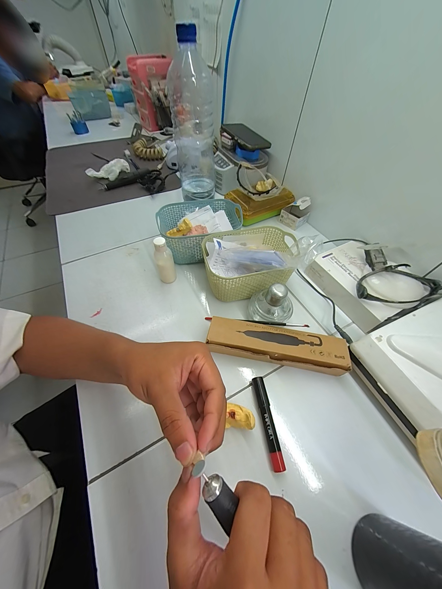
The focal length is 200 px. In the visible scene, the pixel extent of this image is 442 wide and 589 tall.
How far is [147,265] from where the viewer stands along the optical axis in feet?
1.47

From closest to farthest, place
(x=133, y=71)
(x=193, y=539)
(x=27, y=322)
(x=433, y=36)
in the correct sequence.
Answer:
(x=193, y=539), (x=27, y=322), (x=433, y=36), (x=133, y=71)

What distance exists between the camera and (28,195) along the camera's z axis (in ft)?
5.92

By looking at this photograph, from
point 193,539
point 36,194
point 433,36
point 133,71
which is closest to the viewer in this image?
point 193,539

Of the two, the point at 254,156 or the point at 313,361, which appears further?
the point at 254,156

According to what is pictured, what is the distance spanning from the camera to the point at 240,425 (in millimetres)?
264

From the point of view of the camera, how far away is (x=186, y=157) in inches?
24.90

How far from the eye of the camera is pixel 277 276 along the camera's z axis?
1.158 ft

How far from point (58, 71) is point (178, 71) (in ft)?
7.13

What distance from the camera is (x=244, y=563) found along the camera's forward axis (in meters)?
0.12

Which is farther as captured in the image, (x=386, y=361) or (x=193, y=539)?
(x=386, y=361)

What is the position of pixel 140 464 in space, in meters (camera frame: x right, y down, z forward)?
(-0.102, 0.215, 0.253)

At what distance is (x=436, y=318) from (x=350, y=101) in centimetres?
65.8

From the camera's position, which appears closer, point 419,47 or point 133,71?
point 419,47

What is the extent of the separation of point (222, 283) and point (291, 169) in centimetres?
63.5

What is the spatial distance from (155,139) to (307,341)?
3.288 ft

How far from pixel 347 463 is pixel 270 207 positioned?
1.694 ft

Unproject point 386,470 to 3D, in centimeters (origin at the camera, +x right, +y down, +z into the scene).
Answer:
(19.7, 21.0, 23.9)

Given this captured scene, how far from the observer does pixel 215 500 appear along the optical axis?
0.14 meters

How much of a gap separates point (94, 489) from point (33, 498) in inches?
4.45

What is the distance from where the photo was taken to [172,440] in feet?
0.50

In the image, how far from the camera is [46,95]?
4.274ft

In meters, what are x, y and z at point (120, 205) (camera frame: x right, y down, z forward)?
(-0.298, -0.263, 0.592)
